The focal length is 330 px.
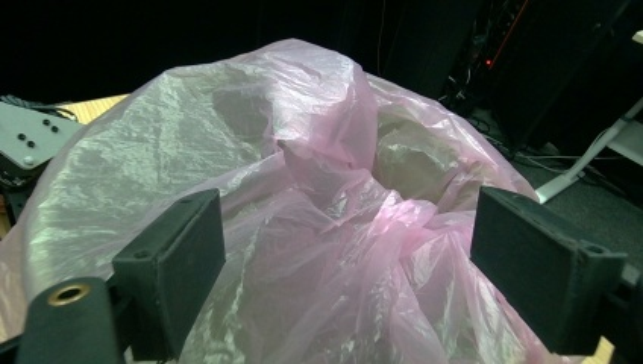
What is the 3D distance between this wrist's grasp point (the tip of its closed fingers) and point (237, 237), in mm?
44

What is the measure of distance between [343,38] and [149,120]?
4.833 feet

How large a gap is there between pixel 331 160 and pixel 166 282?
109 mm

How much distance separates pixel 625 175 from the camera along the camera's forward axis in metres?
1.64

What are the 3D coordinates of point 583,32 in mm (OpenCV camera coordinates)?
(1000, -570, 1249)

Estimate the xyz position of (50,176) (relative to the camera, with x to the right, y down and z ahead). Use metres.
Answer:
(-0.106, -0.002, 0.128)

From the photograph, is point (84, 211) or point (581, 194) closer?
point (84, 211)

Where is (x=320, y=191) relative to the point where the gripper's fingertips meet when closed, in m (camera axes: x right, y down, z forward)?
(-0.009, -0.002, 0.046)

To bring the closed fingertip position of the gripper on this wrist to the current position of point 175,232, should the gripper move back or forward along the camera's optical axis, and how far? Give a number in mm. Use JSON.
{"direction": "back", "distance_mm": 44}

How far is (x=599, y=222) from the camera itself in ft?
4.92

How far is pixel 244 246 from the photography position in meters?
0.12

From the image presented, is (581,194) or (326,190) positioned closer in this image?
(326,190)

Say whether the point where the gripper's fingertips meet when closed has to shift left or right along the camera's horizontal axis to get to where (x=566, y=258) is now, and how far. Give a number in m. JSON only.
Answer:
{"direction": "right", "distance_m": 0.039}

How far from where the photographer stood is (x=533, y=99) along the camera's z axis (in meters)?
1.50

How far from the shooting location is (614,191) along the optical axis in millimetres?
1667

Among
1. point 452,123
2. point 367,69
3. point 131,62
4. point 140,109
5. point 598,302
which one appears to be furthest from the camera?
point 367,69

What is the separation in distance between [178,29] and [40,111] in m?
1.14

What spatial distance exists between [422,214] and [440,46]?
1444 millimetres

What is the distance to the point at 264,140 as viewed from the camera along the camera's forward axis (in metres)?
0.15

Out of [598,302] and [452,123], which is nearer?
[598,302]

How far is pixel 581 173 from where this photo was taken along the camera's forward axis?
1690 millimetres

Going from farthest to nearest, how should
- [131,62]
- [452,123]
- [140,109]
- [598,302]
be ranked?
[131,62] → [452,123] → [140,109] → [598,302]

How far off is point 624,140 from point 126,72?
2.10m

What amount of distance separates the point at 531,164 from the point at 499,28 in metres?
0.73

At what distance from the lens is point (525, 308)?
0.07 metres

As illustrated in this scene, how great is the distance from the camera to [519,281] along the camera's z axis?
0.248 feet

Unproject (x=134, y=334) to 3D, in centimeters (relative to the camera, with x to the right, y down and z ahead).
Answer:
(-3.5, 2.9, 6.2)
